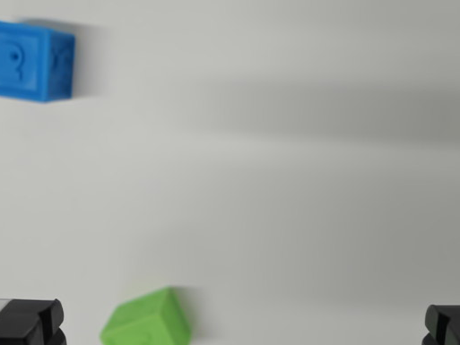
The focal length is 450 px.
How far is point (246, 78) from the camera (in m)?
0.38
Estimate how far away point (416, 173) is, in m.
0.40
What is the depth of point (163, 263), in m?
0.42
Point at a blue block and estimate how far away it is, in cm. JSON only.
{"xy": [22, 61], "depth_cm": 32.7}
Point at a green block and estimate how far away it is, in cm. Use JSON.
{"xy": [145, 336], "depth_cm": 37.6}
